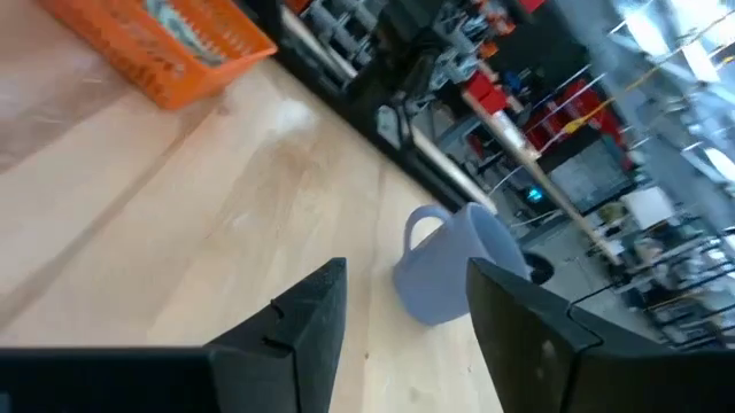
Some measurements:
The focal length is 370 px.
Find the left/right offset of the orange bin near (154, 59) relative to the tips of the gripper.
15 cm to the left
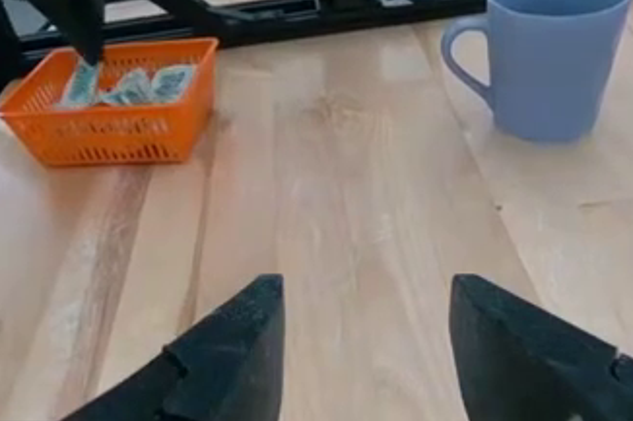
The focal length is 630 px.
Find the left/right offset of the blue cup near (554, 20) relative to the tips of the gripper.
14 cm to the right
